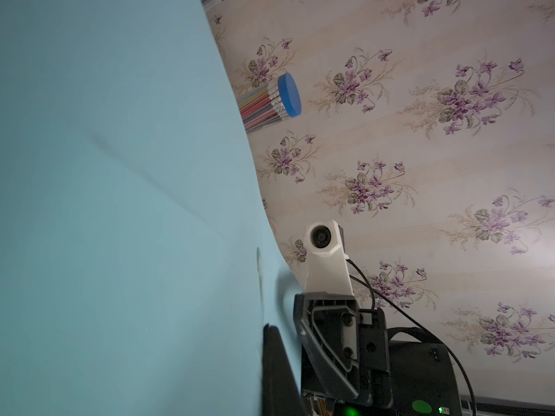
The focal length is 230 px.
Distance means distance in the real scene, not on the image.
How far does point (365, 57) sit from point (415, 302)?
0.534m

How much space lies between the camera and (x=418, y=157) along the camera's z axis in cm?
50.5

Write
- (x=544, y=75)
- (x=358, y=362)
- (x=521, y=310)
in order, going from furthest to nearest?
1. (x=521, y=310)
2. (x=544, y=75)
3. (x=358, y=362)

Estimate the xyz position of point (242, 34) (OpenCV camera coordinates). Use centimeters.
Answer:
(-8.9, -40.7, 57.6)

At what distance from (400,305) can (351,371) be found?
1.628ft

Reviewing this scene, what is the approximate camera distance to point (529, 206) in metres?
0.459

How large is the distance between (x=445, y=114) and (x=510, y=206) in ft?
0.681

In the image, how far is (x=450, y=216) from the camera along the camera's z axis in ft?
1.663

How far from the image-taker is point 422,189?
1.690ft

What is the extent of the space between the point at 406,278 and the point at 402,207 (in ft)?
0.525

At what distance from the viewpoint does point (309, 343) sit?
14.4 centimetres

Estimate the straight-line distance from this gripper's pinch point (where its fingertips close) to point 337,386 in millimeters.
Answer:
93

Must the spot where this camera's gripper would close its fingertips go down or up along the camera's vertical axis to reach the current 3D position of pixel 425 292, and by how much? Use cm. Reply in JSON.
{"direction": "down", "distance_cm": 13.3}

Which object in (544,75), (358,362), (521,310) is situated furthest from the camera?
(521,310)

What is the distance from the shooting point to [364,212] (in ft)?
1.861

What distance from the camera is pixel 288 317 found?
6.10 inches

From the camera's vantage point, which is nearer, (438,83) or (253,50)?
(438,83)

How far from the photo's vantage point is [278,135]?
0.602 meters

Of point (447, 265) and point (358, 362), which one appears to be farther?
point (447, 265)

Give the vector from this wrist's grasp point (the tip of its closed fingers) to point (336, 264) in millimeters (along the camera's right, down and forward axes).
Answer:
(60, 3, 135)

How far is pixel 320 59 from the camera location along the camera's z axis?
0.528 metres

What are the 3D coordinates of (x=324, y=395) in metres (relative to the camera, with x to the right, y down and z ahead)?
(0.034, 0.130, 0.176)

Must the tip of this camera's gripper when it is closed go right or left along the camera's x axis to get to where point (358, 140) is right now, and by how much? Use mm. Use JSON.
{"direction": "right", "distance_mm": 188}

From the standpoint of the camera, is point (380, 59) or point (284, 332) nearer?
point (284, 332)

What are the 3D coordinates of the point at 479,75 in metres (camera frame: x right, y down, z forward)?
(0.375, -0.231, 0.445)

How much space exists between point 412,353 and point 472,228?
0.426 meters

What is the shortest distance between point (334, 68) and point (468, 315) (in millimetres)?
591
